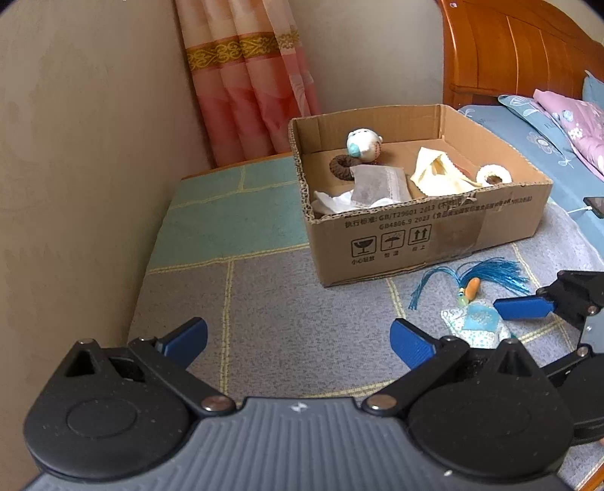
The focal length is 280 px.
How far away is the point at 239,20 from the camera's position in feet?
1.617

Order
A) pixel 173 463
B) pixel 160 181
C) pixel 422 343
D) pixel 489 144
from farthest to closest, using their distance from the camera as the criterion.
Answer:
pixel 160 181
pixel 489 144
pixel 422 343
pixel 173 463

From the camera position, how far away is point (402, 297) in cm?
22.8

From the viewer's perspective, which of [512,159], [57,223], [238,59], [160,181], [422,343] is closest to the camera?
[422,343]

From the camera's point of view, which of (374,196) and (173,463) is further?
(374,196)

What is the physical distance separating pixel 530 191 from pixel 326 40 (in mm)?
1016

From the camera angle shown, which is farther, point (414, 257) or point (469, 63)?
point (469, 63)

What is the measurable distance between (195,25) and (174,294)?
0.649 m

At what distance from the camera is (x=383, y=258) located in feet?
0.747

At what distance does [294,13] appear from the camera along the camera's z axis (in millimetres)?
761

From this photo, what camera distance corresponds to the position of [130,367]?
0.076 m

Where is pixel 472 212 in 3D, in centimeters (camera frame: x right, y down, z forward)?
(14.4, -3.5, 20.0)

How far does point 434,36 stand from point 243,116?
93.5 centimetres

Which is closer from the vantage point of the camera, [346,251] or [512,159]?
[346,251]

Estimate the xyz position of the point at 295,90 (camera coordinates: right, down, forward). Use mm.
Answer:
(-10, -436, 664)

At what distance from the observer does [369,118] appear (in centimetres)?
37.6

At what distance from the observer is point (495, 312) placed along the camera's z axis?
17.6 cm

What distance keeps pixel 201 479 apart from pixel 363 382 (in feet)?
0.561

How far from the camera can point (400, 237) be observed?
0.694 ft

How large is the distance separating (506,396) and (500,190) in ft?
0.655

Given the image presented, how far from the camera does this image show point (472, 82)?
803 millimetres

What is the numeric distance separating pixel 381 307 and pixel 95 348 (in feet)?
0.672

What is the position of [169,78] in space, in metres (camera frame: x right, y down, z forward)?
(-0.271, -0.366, 0.459)
